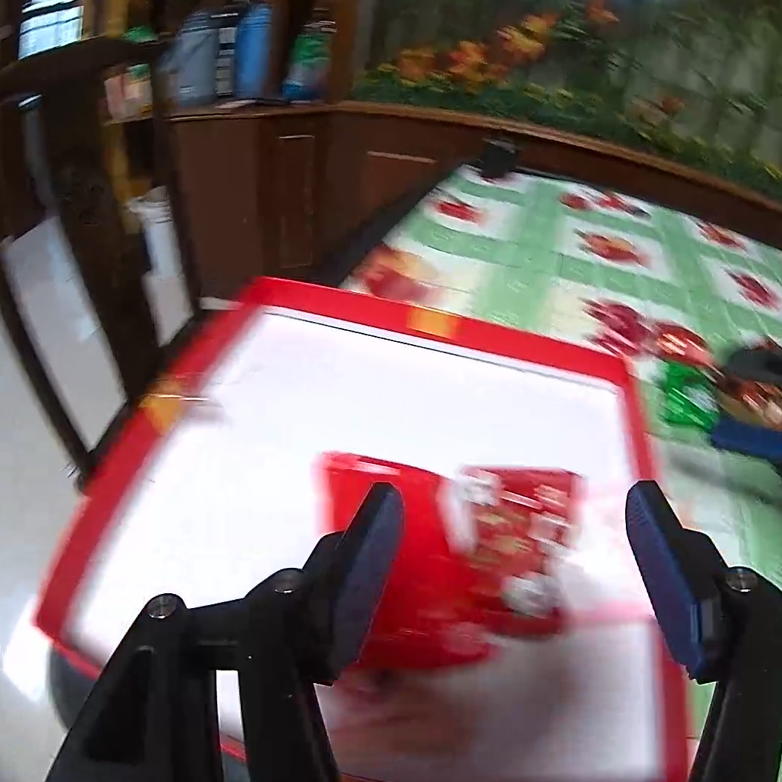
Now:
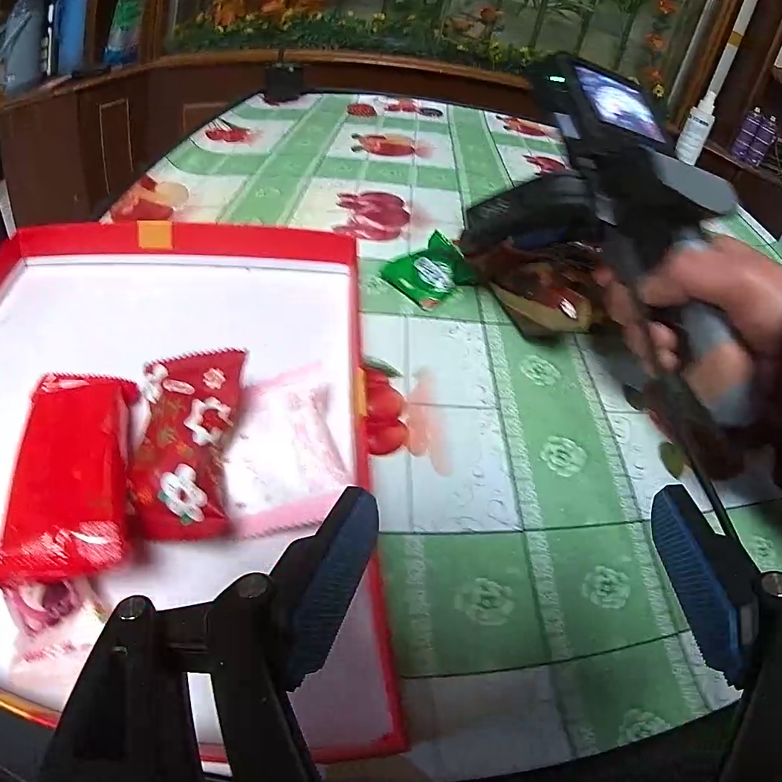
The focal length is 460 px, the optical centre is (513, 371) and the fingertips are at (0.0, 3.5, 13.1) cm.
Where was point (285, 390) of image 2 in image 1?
[592, 505]
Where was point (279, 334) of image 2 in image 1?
[562, 445]
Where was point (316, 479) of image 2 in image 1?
[628, 587]
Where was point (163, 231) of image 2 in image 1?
[436, 318]
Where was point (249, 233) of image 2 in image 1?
[529, 340]
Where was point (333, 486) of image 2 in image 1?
[643, 593]
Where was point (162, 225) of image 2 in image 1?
[436, 313]
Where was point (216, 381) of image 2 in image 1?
[557, 499]
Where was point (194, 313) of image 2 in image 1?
[478, 410]
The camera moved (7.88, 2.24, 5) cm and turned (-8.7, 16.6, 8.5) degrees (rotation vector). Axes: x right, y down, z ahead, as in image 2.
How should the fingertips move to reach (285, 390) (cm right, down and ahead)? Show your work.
Same point in image 1: (592, 505)
Lens distortion: too large to triangulate
Depth ≈ 17.2 cm
Right of the camera ≈ -9.4 cm
Down from the camera ≈ 0.8 cm
Offset = (right, down, depth) − fingertips = (-9.4, 0.8, 17.2) − (0.0, 3.5, 13.1) = (-9.4, -2.7, 4.1) cm
Would closing now pinch that exact spot? no
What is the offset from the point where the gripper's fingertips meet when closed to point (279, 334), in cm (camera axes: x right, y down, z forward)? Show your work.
Same point in image 1: (562, 445)
Lens distortion: too large to triangulate
Depth ≈ 21.4 cm
Right of the camera ≈ -12.1 cm
Down from the camera ≈ -1.9 cm
Offset = (right, down, depth) − fingertips = (-12.1, -1.9, 21.4) − (0.0, 3.5, 13.1) = (-12.1, -5.4, 8.3) cm
Would closing now pinch that exact spot? no
